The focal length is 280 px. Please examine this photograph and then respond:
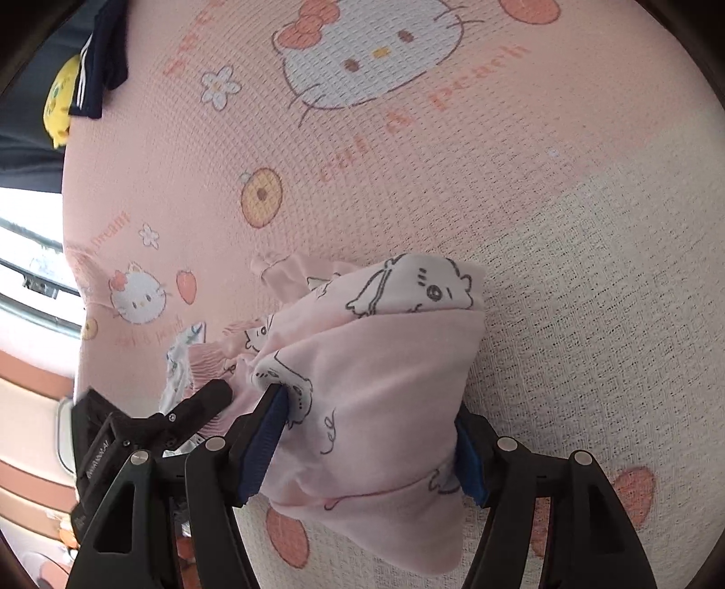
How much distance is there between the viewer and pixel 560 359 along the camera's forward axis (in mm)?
94

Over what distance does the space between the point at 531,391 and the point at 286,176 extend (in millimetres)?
257

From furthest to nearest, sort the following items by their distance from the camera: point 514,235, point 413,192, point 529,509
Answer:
point 413,192, point 514,235, point 529,509

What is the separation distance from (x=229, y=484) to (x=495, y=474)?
7.9 centimetres

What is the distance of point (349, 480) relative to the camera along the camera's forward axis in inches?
3.50

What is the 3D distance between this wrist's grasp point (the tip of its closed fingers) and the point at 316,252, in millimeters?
131

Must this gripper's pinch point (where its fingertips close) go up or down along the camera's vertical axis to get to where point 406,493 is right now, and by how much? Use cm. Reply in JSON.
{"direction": "down", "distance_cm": 2.6}

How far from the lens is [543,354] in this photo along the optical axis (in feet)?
0.329

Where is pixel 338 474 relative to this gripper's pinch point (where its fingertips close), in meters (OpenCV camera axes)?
(-0.010, 0.024, -0.037)

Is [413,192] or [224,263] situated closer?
[413,192]

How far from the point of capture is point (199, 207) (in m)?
0.303

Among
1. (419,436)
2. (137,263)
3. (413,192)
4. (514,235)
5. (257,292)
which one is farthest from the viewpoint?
(137,263)

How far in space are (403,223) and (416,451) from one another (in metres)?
0.134

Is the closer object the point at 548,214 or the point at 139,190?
the point at 548,214

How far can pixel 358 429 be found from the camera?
3.38 inches

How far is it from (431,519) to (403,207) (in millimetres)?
172

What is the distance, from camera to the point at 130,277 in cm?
41.5

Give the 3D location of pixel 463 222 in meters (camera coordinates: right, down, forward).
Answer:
(0.055, -0.049, 0.143)

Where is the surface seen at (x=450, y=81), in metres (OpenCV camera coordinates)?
(0.071, -0.186, 0.163)

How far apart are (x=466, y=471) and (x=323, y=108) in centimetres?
26.9

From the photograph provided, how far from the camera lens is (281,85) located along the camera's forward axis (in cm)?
19.2

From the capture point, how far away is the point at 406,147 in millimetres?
182

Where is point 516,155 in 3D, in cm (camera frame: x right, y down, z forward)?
(8.8, -9.0, 12.6)

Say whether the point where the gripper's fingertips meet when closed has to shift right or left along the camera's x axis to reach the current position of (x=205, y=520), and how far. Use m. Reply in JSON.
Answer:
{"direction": "left", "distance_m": 0.039}

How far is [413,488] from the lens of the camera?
0.268ft

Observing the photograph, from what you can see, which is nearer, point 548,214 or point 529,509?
point 529,509

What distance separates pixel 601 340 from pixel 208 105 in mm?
373
